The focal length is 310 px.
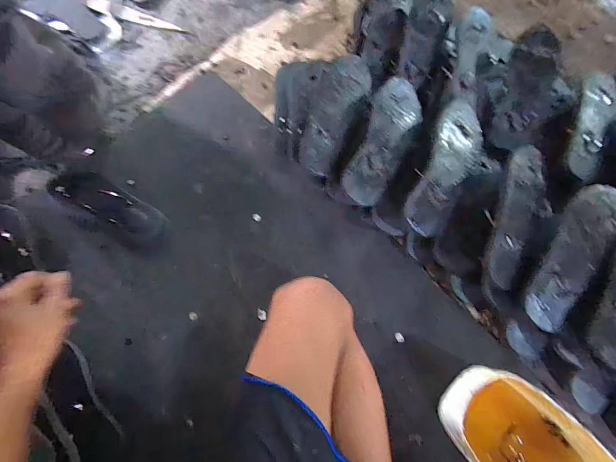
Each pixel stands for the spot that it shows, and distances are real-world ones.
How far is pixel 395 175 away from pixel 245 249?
0.298 metres

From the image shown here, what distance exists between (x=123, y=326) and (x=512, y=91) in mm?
787

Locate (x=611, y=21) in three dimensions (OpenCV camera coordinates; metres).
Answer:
(0.735, -0.508, 0.761)

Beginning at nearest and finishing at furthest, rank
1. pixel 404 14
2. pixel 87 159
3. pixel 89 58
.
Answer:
pixel 404 14, pixel 87 159, pixel 89 58

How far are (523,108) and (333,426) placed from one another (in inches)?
23.59

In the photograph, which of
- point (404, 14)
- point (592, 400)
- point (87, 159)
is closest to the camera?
point (592, 400)

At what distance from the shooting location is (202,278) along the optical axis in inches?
21.91

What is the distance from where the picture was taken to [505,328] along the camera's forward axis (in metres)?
0.498

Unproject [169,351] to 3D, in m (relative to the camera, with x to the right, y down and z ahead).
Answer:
(-0.224, 0.195, 0.509)

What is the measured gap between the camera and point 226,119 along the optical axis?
680 millimetres

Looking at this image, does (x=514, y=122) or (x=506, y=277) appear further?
(x=514, y=122)

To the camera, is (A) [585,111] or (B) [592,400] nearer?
(B) [592,400]

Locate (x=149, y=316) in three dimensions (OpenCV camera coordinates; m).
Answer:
(-0.267, 0.143, 0.528)

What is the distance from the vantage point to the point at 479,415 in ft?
1.401

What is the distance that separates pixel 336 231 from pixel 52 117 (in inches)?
24.75

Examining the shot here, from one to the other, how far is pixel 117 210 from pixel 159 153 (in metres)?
0.147

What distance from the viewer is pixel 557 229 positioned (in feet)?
1.548

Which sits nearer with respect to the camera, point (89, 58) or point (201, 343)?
point (201, 343)

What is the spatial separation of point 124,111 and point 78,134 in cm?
10.8

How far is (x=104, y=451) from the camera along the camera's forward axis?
44.3 cm

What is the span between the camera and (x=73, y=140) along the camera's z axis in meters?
0.693

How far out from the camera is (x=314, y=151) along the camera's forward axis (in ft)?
1.807

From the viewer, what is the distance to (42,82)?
1.981 feet
